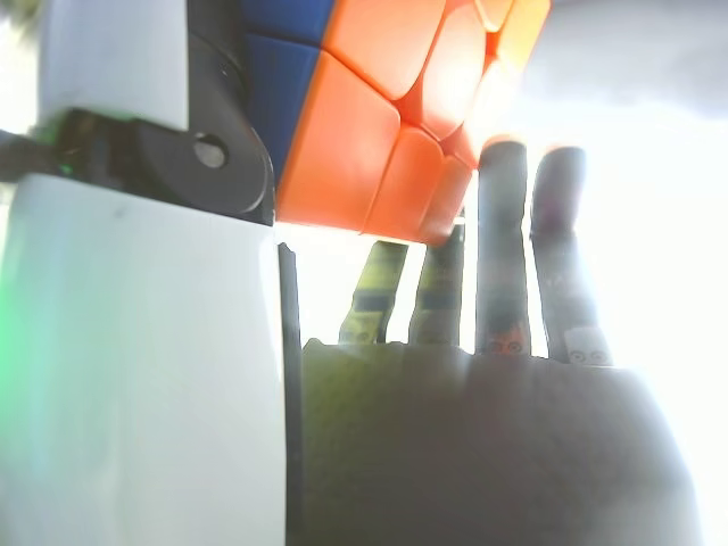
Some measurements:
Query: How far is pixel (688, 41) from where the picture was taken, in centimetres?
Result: Pixel (688, 41) is at a depth of 29.9 centimeters.
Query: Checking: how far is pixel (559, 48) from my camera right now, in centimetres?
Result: Pixel (559, 48) lies at roughly 34.5 centimeters from the camera.
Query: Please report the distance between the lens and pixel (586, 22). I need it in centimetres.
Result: The depth at pixel (586, 22) is 33.6 centimeters.
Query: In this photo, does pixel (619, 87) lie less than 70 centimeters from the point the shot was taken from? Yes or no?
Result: Yes
